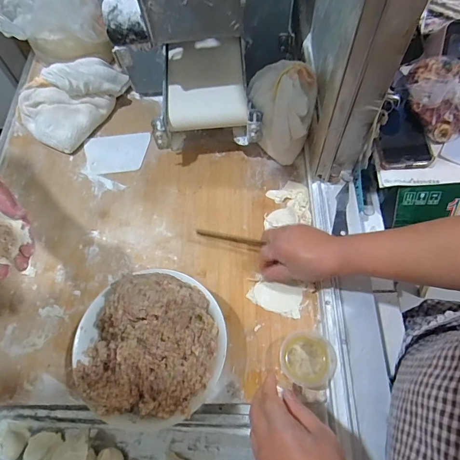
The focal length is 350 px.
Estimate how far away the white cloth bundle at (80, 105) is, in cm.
67.2
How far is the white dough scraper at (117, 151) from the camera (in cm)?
66.5
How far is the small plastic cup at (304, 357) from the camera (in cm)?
48.1
